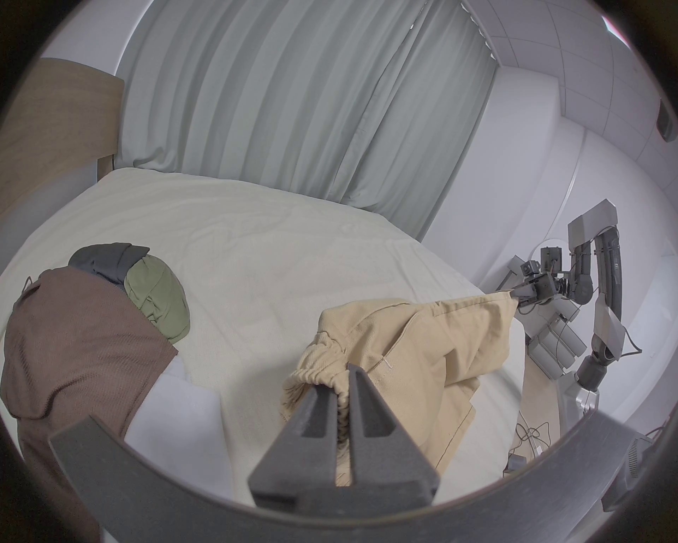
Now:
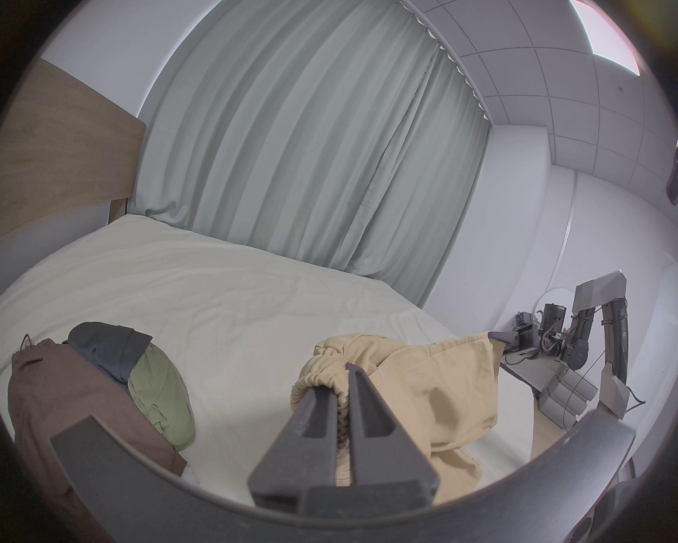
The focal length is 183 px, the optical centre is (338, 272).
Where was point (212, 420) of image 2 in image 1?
[208, 314]
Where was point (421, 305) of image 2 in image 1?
[420, 239]
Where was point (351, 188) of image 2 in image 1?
[344, 116]
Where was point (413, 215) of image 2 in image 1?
[411, 146]
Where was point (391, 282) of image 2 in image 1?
[389, 215]
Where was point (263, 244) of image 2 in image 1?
[255, 177]
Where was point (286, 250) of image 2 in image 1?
[279, 182]
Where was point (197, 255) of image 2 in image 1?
[190, 190]
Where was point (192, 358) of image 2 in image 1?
[189, 264]
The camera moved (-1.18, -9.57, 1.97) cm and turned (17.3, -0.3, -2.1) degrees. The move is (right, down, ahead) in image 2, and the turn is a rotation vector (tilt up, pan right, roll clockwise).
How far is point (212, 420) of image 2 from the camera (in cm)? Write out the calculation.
Match in image 1: (208, 314)
Lens distortion: too large to triangulate
Estimated depth ≈ 18.7 cm
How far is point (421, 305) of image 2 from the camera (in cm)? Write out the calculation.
Match in image 1: (420, 239)
Lens distortion: small
Corrected for the turn = (420, 239) rotated by (-17.3, 0.3, 2.1) degrees = (421, 298)
Shift in y = 298 - 305 = -7 px, too small to triangulate
Estimated depth ≈ 208.3 cm
